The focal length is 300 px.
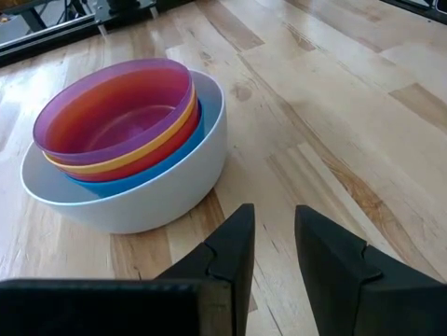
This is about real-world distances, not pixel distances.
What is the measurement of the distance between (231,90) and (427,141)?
0.686ft

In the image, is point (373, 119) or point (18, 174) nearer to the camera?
point (373, 119)

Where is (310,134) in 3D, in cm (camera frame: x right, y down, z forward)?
(7.8, -2.9, 26.3)

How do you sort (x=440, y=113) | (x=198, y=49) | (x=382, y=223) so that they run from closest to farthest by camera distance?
(x=382, y=223) < (x=440, y=113) < (x=198, y=49)

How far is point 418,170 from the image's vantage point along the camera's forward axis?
20.7 cm

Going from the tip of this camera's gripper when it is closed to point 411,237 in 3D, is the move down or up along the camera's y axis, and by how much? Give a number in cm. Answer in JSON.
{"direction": "down", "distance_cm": 2.3}

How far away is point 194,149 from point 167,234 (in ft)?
0.245

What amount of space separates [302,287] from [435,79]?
0.784 feet

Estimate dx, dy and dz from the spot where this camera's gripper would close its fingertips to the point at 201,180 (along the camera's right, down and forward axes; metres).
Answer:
(-0.035, -0.011, 0.112)

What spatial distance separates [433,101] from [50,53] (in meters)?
0.679

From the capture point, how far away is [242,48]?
421mm

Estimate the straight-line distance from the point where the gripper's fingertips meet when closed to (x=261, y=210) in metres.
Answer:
0.114

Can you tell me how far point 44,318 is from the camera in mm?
37

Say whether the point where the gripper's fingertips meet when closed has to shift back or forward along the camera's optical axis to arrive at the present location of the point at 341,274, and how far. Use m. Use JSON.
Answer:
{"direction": "back", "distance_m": 0.044}

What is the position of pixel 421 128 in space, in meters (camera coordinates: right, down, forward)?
(0.163, -0.033, 0.234)

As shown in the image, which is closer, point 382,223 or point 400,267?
point 400,267

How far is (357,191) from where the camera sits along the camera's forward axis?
0.688ft

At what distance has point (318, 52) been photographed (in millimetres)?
361

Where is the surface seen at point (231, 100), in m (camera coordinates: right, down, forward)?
(0.010, -0.074, 0.334)

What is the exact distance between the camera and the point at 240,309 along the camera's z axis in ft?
0.227

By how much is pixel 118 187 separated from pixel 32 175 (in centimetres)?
7.7

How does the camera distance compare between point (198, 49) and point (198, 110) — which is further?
point (198, 49)

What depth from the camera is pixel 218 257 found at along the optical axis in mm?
68

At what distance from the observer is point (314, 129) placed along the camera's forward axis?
26.7 centimetres

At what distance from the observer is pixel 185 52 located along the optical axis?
18.23 inches

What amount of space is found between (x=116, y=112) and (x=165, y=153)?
109mm

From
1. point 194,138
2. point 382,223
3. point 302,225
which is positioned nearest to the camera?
point 302,225
